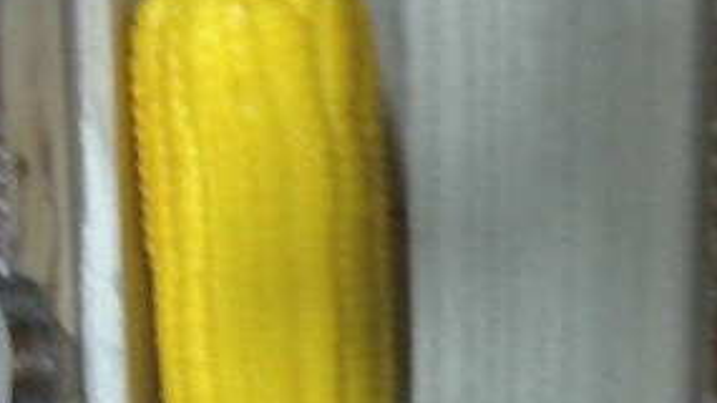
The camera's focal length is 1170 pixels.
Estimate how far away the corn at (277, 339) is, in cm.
24.0
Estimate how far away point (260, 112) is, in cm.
23.1
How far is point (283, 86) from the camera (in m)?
0.23
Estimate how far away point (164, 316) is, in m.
0.24
